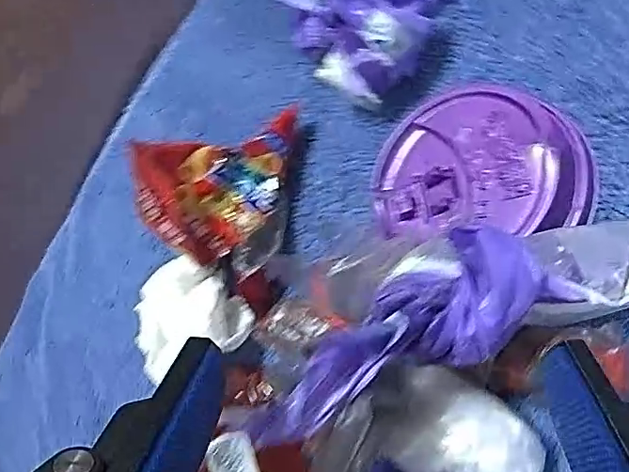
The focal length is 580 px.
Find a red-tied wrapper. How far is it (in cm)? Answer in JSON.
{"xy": [212, 200], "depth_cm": 23.7}
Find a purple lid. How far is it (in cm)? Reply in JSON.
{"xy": [483, 154], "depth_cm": 19.3}
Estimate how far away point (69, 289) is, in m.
0.36
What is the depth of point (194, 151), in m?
0.24
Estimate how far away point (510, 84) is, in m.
0.22
